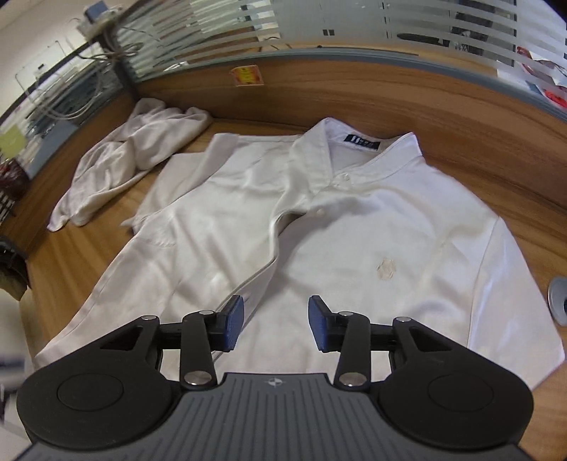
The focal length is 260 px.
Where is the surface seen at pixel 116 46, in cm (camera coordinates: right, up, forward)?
(-44.6, 53.7, 50.4)

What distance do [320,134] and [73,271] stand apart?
1.697ft

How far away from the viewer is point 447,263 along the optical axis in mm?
232

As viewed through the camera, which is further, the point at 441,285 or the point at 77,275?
the point at 77,275

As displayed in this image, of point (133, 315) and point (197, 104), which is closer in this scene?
point (133, 315)

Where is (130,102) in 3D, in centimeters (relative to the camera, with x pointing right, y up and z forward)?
(-45.8, 42.8, 67.9)

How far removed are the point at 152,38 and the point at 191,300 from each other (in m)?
0.59

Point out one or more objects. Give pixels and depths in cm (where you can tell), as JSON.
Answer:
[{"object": "round metal cable grommet", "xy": [560, 298]}, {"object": "white short-sleeved button shirt", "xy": [319, 226], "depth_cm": 31.2}, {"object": "wooden partition", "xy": [354, 96], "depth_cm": 34.8}, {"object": "wooden table", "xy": [89, 255], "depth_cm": 41.8}]

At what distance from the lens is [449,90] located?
0.25m

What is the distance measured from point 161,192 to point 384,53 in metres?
0.43

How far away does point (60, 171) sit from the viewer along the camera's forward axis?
1.894 feet

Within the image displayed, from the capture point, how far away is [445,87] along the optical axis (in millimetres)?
247

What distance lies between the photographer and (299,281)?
0.28 m

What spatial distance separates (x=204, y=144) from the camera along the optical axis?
1.692 ft

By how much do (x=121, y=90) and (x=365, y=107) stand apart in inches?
28.88

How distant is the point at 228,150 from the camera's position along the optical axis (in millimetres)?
452

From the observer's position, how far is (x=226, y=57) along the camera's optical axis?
418mm

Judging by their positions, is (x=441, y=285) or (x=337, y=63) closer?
(x=441, y=285)
